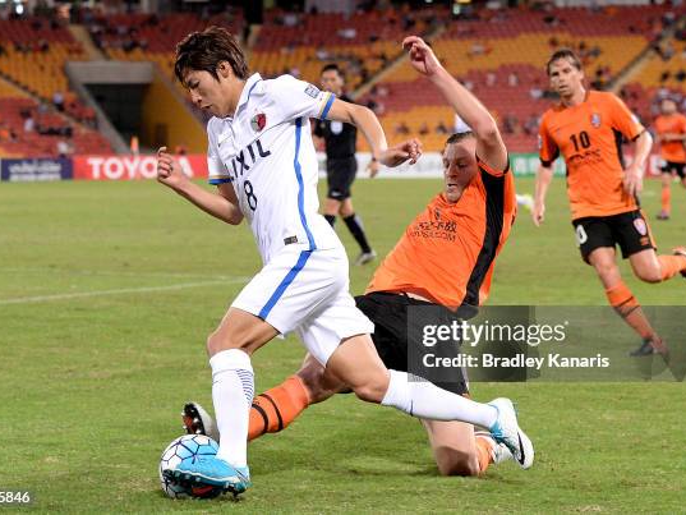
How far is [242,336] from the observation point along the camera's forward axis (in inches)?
230

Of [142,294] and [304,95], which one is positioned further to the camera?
[142,294]

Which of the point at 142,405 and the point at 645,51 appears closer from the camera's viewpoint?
the point at 142,405

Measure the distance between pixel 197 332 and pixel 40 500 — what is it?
5.74 m

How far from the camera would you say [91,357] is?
1013cm

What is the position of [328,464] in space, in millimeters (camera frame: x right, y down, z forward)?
(-68, 999, 6652)

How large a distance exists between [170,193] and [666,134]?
47.6 feet

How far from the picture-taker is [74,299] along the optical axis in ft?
45.2

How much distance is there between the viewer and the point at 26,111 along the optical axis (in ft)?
181

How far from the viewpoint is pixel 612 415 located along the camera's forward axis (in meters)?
7.97

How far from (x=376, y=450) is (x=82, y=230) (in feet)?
57.3

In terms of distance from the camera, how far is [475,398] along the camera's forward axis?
857 centimetres

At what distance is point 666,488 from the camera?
607cm

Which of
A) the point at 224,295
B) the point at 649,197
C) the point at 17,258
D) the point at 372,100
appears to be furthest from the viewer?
the point at 372,100

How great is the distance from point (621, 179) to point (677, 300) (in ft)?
10.6

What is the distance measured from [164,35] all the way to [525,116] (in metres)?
17.9

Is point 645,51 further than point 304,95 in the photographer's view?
Yes

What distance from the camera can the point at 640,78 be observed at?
5777 centimetres

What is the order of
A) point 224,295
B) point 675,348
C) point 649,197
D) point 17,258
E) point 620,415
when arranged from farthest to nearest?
point 649,197 → point 17,258 → point 224,295 → point 675,348 → point 620,415

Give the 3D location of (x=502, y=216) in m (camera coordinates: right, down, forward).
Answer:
(0.80, -0.21, 6.93)

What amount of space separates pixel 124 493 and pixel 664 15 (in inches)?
2321

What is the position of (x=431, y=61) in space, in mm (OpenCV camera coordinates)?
(367, -814, 5740)

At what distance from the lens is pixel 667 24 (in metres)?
61.0
